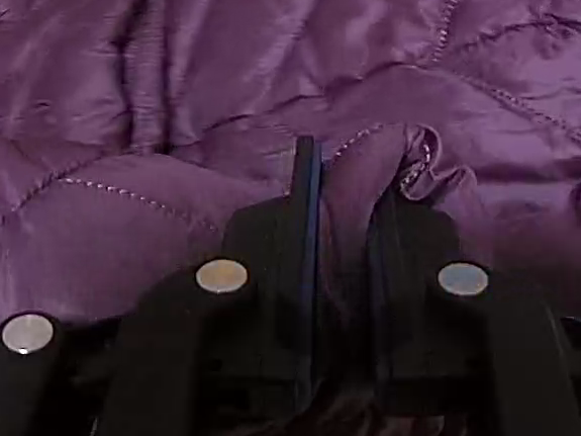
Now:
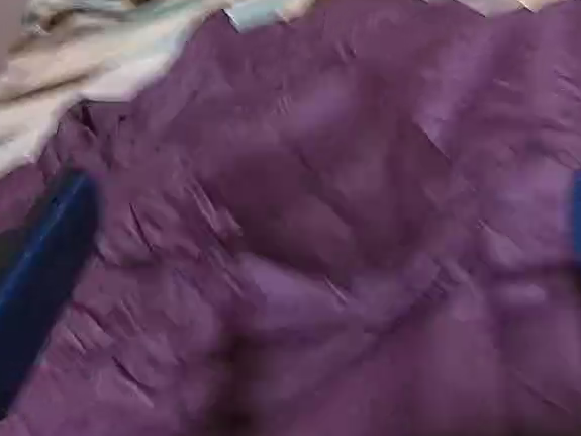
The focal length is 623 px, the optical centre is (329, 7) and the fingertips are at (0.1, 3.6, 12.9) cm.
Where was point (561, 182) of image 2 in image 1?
out of view
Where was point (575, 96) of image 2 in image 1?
out of view
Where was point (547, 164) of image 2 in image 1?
[570, 37]
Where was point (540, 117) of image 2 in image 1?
out of view
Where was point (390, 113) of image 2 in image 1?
out of view
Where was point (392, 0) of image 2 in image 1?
out of view
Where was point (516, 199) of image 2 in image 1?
[532, 79]
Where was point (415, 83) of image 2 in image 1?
out of view
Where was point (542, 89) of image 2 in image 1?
out of view
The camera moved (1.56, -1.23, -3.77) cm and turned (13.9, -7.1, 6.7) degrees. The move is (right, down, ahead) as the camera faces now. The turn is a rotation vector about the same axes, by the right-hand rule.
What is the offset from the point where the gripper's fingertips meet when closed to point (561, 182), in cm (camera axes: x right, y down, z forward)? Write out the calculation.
Match in image 1: out of view, so can't triangulate
Depth by eye ~ 16.7 cm
Right of the camera ~ 6.7 cm
Down from the camera ~ 5.1 cm
Offset = (right, down, depth) - fingertips = (6.7, 5.1, 16.7) - (0.1, 3.6, 12.9) = (6.6, 1.5, 3.8) cm
Between the fingers? no
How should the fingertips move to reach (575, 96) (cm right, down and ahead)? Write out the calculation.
Match in image 1: out of view, so can't triangulate
Depth by eye ~ 18.7 cm
Right of the camera ~ 7.9 cm
Down from the camera ~ 2.9 cm
Offset = (right, down, depth) - fingertips = (7.9, 2.9, 18.7) - (0.1, 3.6, 12.9) = (7.8, -0.7, 5.8) cm
Between the fingers? no
